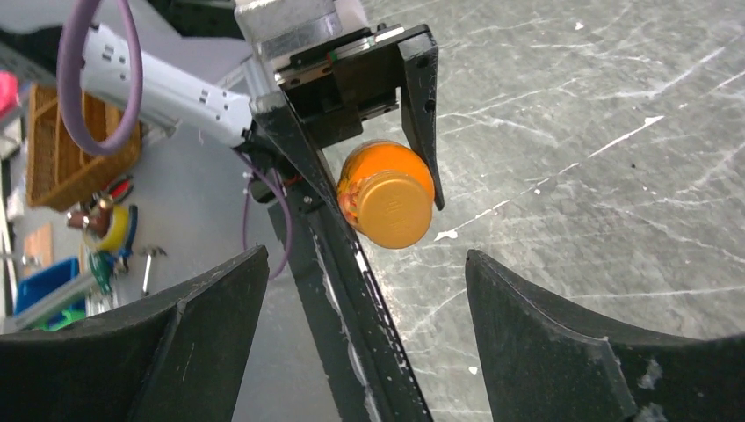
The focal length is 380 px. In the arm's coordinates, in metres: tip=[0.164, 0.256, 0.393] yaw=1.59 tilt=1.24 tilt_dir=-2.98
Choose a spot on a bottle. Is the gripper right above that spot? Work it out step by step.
Bottle: pixel (386, 184)
Spot straight below the gripper: (490, 317)
Error right in the image ~ -0.005 m
Error up in the image ~ 0.046 m
Image right, in the arm's axes = (cos(yaw), sin(yaw)) = (cos(1.59), sin(1.59)) = (-0.019, 1.000)
Image up, in the arm's axes = (-sin(yaw), cos(yaw)) = (-1.000, -0.019)
Move = error right * image right + error up * image up = -0.005 * (-0.019, 1.000) + 0.046 * (-1.000, -0.019) = (-0.046, -0.006) m
New position = tip + move = (0.164, 0.256) + (-0.046, -0.006) = (0.118, 0.250) m
Distance to move = sqrt((-0.046)**2 + (-0.006)**2) = 0.046 m
Lined up (within 0.02 m)? 0.046 >= 0.02, so no
